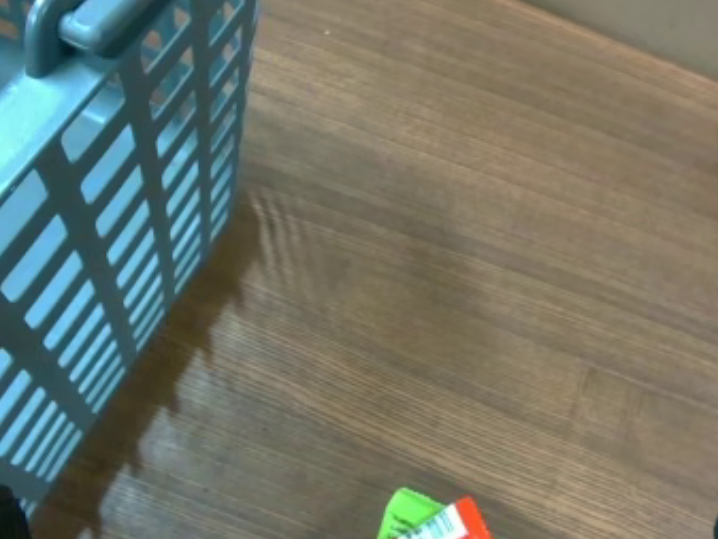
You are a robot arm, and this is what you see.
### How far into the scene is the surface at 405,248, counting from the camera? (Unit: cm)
Maybe 45.2 cm.

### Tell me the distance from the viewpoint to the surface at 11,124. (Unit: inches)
Maybe 6.3 in.

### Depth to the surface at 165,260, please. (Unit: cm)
Its depth is about 32.1 cm.

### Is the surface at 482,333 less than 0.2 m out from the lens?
no

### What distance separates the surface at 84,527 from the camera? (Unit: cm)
Maybe 35.9 cm.

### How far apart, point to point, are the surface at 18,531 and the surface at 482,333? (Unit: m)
It's about 0.359 m.

